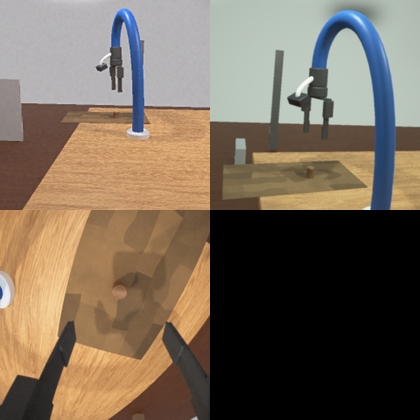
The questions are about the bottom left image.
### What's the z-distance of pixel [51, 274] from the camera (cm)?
24.9 cm

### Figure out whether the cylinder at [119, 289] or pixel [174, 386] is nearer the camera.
the cylinder at [119, 289]

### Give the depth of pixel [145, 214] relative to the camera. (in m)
0.185 m

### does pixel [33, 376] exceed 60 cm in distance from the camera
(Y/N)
N

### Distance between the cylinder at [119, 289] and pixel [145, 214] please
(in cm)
14.6 cm

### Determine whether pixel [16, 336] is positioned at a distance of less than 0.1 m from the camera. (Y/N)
N

